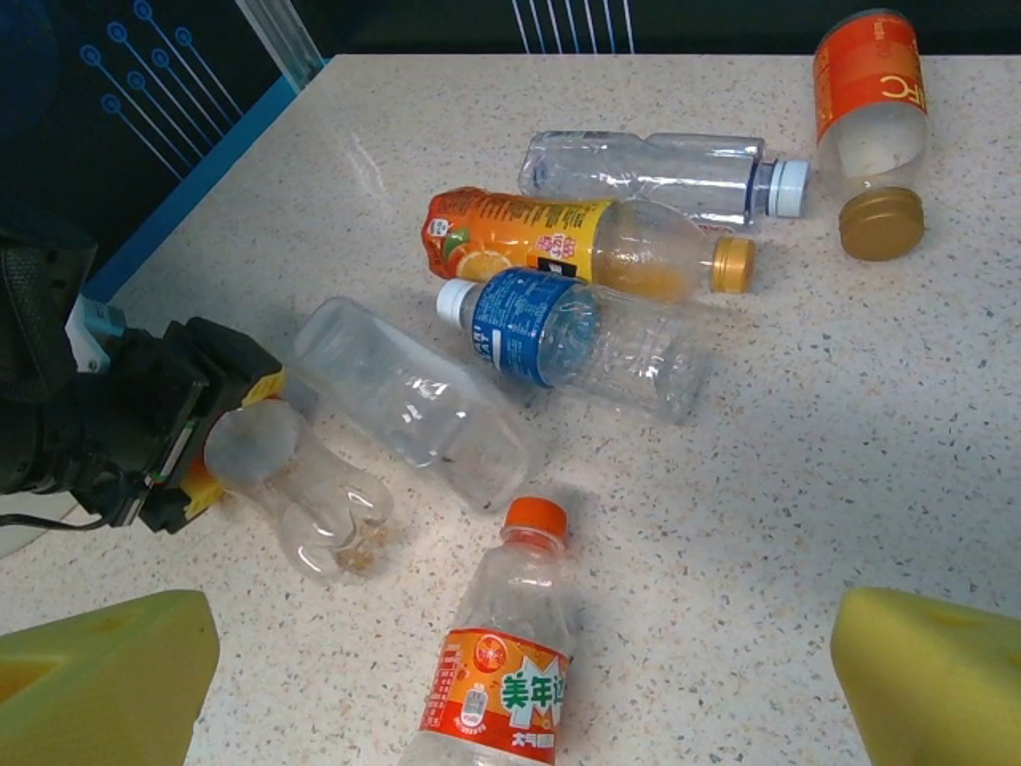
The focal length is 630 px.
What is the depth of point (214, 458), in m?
0.35
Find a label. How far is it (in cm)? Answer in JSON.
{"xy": [498, 685], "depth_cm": 24.3}
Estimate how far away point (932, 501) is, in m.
0.28
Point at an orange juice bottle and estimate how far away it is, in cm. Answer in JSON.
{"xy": [632, 246], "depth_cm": 34.8}
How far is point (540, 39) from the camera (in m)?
0.59
